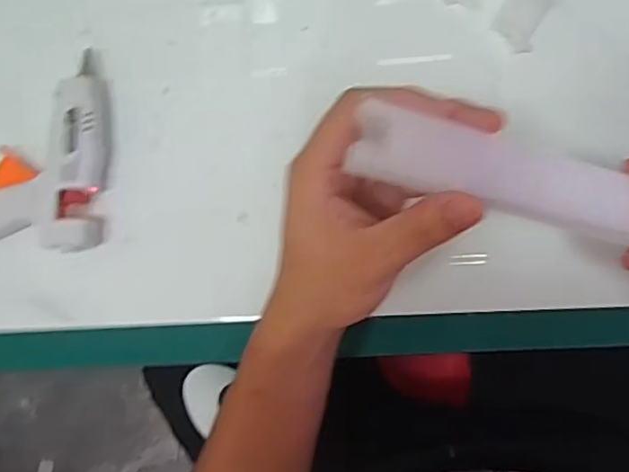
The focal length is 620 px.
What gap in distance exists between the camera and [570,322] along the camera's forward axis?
1.351 ft

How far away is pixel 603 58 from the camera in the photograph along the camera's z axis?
39.9cm

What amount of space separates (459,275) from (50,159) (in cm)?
28.5

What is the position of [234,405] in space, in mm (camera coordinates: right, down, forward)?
(-43, 90, 348)

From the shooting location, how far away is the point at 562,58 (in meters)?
0.40

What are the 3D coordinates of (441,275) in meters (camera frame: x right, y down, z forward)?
(0.084, 0.024, 0.406)

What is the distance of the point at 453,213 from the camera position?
0.25 meters

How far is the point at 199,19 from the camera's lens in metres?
0.44

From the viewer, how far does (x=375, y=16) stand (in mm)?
423

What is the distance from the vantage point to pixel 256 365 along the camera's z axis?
330mm

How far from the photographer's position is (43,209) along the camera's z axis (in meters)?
0.42

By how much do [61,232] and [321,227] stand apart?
218mm

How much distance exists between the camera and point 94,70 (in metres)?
0.43

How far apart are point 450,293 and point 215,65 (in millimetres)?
227

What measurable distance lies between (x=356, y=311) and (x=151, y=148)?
0.22 meters

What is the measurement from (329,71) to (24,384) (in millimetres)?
954

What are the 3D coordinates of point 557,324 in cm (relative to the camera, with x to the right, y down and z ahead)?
(16.2, 5.6, 41.4)

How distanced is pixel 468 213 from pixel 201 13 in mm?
281
